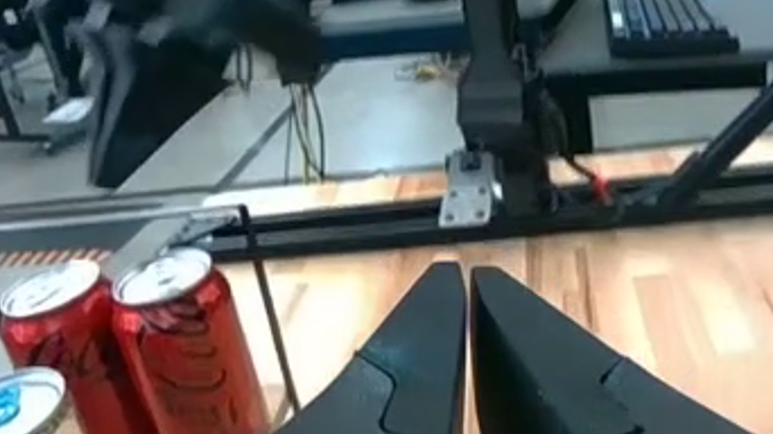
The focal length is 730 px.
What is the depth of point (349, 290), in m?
0.674
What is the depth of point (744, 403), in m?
0.464
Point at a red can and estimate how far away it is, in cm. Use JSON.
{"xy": [175, 315], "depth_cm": 38.0}
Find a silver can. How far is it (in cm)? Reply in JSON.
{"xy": [14, 410], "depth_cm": 28.7}
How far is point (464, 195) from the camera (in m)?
0.762
